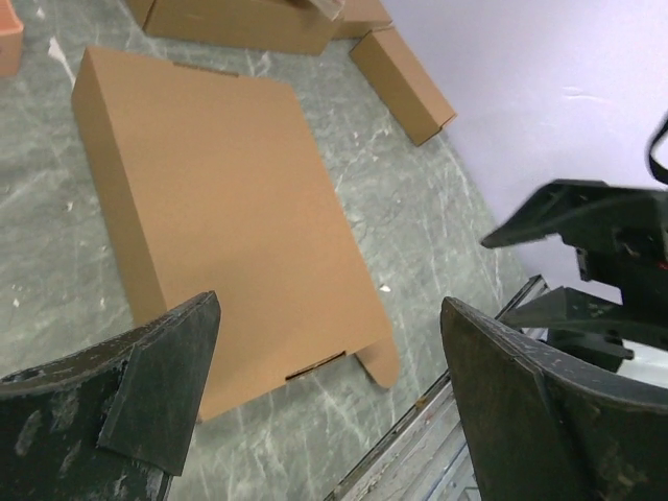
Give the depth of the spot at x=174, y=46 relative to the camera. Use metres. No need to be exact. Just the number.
0.41
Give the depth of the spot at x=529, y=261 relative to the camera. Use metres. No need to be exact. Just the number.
0.76
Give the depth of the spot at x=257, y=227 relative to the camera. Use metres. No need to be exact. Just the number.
0.30
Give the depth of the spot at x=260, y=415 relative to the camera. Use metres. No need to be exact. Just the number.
0.31
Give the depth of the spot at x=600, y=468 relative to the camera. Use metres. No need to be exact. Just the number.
0.06
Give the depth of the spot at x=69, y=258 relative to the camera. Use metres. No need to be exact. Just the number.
0.27
